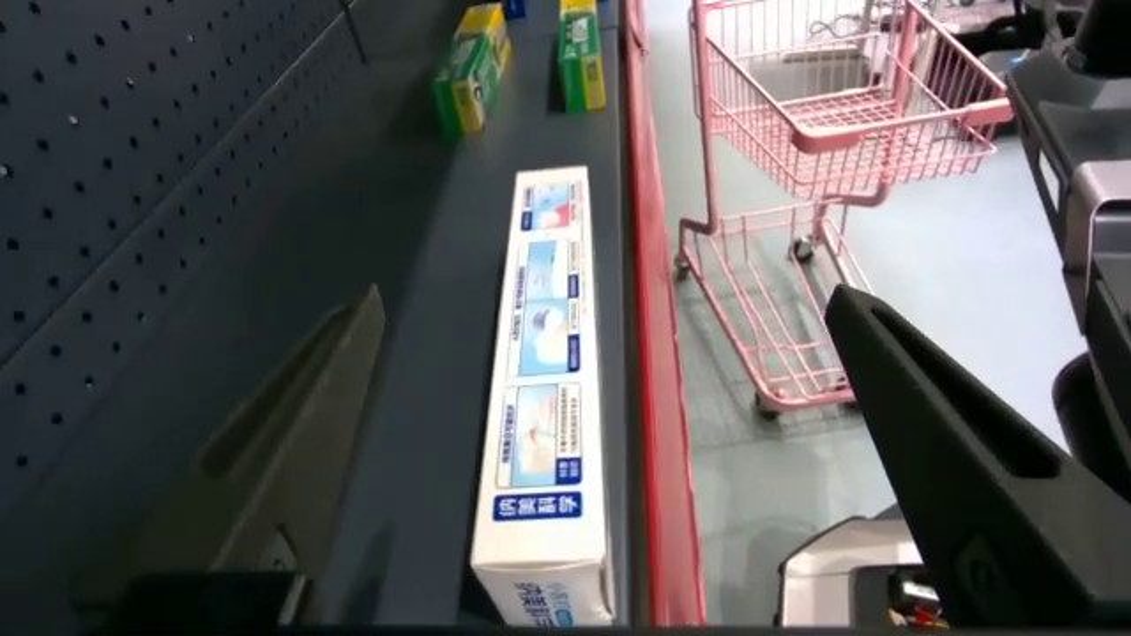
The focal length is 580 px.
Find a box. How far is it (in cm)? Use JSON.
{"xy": [578, 32], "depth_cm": 52.1}
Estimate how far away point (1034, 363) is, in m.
1.297
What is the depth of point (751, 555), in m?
1.097
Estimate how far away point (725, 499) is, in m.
1.180
